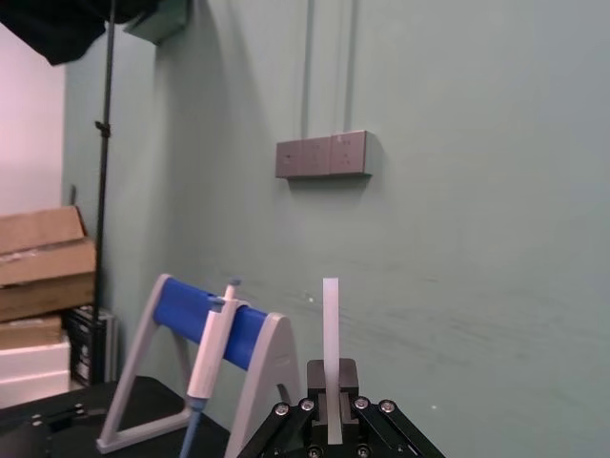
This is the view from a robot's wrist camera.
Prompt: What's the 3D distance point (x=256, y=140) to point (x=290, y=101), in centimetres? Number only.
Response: 14.9

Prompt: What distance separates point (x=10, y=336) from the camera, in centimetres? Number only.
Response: 144.9

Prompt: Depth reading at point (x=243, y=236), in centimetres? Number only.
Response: 105.7

